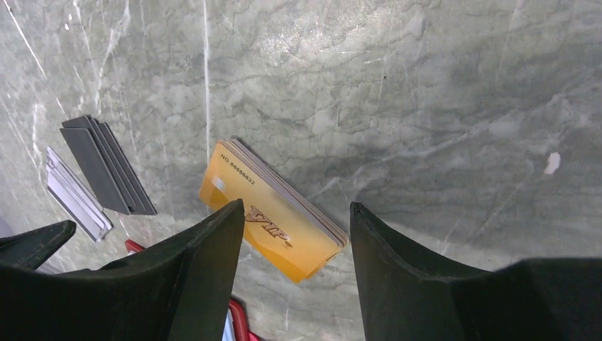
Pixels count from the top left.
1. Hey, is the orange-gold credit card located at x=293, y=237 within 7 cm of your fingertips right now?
yep
